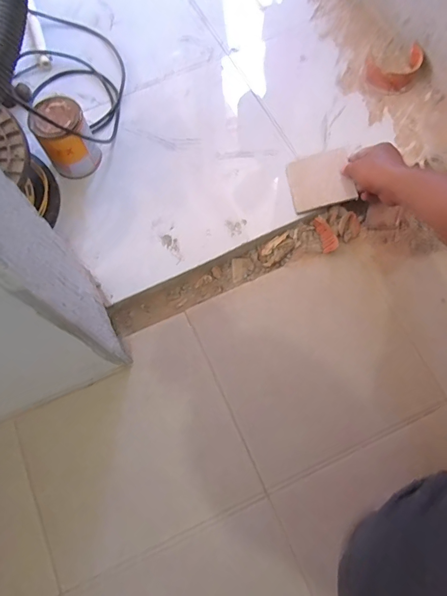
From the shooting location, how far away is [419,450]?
1.897ft

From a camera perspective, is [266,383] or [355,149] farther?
[355,149]

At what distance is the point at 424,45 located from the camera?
0.741 meters

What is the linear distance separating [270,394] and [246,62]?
65.1cm

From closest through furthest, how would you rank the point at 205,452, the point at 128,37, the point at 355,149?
the point at 205,452 → the point at 355,149 → the point at 128,37

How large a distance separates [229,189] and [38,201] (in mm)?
319

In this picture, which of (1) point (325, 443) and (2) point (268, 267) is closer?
(1) point (325, 443)

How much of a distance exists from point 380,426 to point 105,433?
410 millimetres

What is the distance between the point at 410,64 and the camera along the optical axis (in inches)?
30.10

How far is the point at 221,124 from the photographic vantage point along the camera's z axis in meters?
0.746

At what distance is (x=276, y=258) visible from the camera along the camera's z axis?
670mm

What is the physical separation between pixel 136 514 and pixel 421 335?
19.93 inches

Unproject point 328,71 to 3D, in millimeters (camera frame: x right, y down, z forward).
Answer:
(205, -443, 782)

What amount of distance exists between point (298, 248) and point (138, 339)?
0.304 m

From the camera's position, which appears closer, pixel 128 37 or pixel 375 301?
pixel 375 301

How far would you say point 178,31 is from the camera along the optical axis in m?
0.831

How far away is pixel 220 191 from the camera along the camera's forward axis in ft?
2.261

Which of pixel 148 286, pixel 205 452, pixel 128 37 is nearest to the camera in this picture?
pixel 205 452

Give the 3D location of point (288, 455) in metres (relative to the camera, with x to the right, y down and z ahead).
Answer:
(0.095, 0.231, 0.587)

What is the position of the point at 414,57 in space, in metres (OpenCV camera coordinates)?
(0.359, -0.452, 0.750)

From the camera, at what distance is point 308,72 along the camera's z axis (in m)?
0.788

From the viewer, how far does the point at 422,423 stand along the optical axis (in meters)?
0.592

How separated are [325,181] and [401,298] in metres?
0.232
